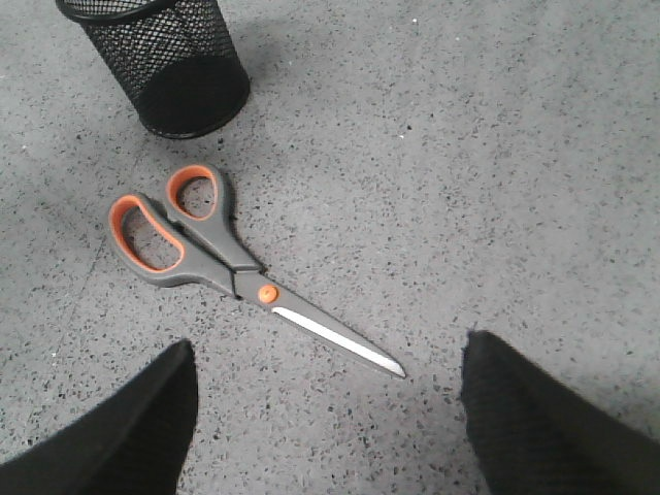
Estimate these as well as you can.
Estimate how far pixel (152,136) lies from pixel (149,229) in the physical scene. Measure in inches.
3.1 in
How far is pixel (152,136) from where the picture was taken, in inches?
14.0 in
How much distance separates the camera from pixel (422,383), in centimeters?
23.8 cm
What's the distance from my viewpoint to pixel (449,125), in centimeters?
31.9 cm
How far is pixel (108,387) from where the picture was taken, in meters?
0.262 m
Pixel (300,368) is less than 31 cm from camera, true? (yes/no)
yes
